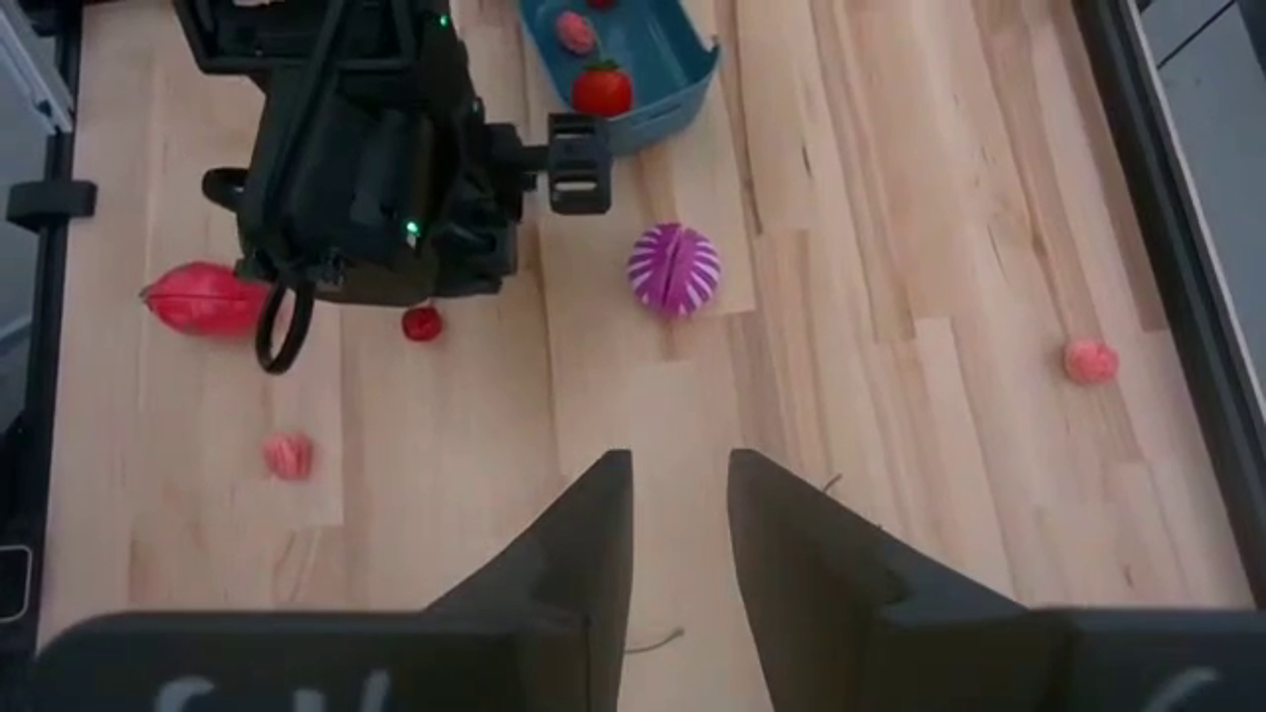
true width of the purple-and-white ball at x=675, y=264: 55 millimeters
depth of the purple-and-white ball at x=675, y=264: 383 millimeters
